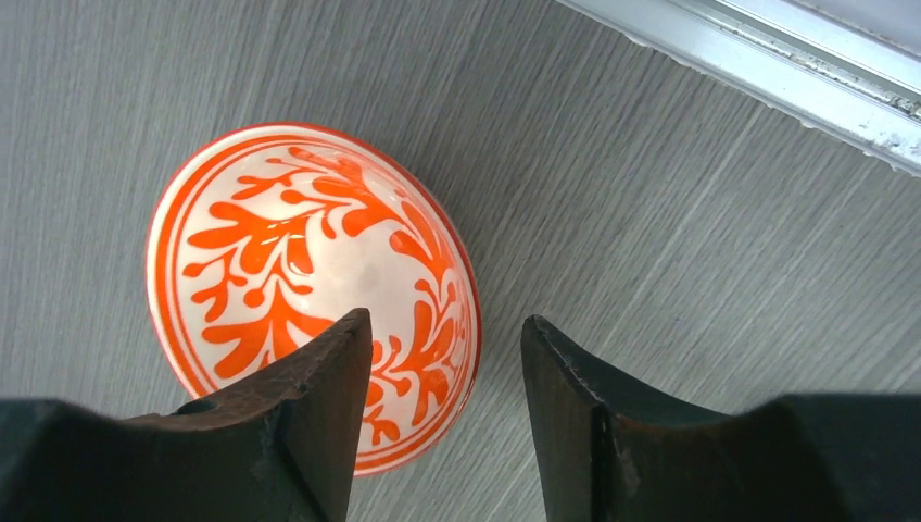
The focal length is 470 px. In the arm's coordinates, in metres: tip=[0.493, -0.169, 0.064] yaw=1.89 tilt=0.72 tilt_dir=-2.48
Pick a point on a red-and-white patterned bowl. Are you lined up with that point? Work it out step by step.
Red-and-white patterned bowl: at (302, 233)
Where the gripper would land if lowered vertically: (450, 319)
Gap right in the image ≈ -0.066 m
Gap up in the image ≈ 0.023 m
Image right, in the arm's axes = (cos(yaw), sin(yaw)) = (cos(1.89), sin(1.89)) = (-0.314, 0.949)
Image up, in the arm's axes = (-sin(yaw), cos(yaw)) = (-0.949, -0.314)
Move = gap right · image right + gap up · image up = -0.066 · (-0.314, 0.949) + 0.023 · (-0.949, -0.314) = (-0.001, -0.070) m
Goal = tip + move = (0.493, -0.169) + (-0.001, -0.070) = (0.492, -0.239) m
Distance to move = √((-0.001)² + (-0.070)²) = 0.070 m
Lined up (within 0.02 m)? 0.070 ≥ 0.02, so no
